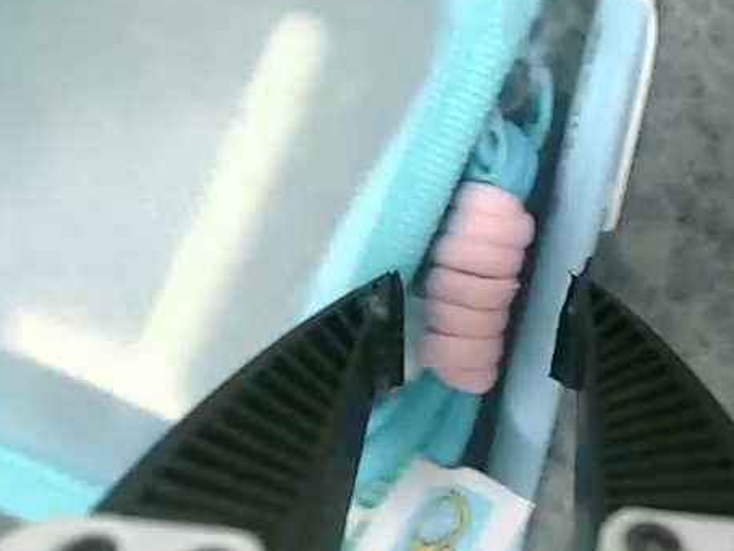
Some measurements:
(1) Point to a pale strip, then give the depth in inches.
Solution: (x=238, y=170), 5.6 inches
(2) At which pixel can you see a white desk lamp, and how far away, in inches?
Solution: I don't see a white desk lamp.
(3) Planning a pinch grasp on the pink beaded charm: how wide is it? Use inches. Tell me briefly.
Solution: Side to side, the width of the pink beaded charm is about 0.7 inches.
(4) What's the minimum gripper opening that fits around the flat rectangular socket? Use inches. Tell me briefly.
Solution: I can't tell, because I don't see any flat rectangular socket.
